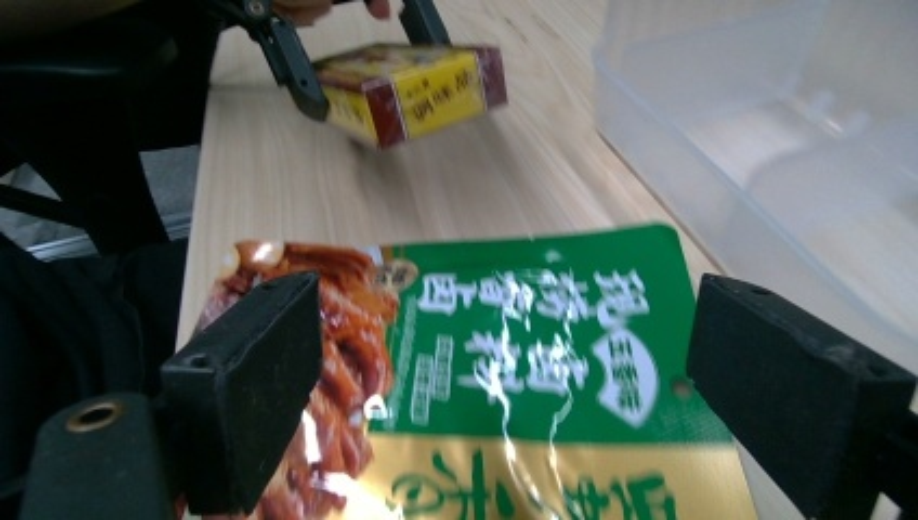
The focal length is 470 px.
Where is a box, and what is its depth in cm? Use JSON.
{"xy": [403, 92], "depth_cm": 16.8}
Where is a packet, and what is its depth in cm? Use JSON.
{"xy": [507, 406], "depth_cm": 18.1}
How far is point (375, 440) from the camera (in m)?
0.174
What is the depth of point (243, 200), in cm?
29.2
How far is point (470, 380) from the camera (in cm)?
18.7
